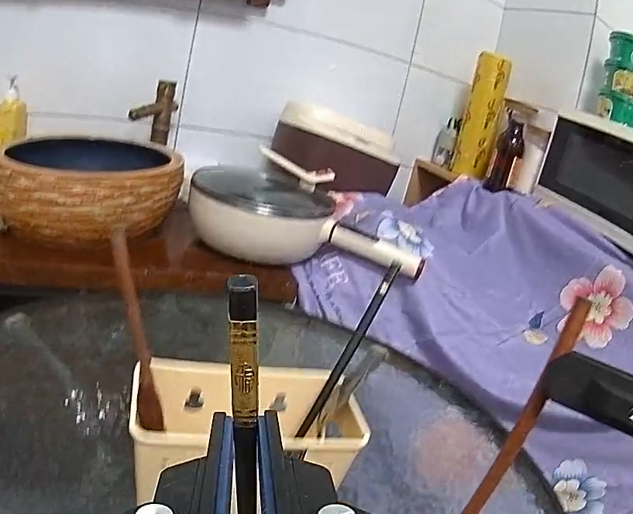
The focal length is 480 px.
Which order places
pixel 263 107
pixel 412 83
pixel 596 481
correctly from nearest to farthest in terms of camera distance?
1. pixel 596 481
2. pixel 263 107
3. pixel 412 83

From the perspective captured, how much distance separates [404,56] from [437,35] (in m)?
0.133

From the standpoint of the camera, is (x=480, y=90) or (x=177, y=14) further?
(x=480, y=90)

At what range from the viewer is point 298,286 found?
86.6 centimetres

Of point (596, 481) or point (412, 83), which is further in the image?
point (412, 83)

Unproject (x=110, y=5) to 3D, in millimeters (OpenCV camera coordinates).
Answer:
(-457, -610, 931)

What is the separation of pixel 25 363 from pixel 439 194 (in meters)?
1.028

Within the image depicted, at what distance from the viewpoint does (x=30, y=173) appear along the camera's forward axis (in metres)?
0.653

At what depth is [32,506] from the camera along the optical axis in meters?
0.301

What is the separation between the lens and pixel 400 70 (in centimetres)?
126.2

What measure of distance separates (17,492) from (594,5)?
1.488 metres

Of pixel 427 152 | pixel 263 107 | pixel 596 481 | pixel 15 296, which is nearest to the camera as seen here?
pixel 596 481

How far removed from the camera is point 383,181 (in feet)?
3.669

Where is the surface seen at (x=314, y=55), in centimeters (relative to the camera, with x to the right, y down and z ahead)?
(0.7, -52.7, 116.5)

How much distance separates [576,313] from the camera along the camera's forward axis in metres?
0.160

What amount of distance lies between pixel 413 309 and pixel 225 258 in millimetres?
360

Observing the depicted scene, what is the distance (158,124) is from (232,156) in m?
0.234

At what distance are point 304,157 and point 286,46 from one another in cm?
33.7

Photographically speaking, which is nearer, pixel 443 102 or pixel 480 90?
pixel 480 90

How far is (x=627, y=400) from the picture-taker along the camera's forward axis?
0.129 m

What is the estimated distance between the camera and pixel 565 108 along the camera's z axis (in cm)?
100.2

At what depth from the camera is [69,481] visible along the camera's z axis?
340 millimetres

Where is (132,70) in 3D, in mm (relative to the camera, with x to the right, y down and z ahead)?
(-422, -459, 1016)
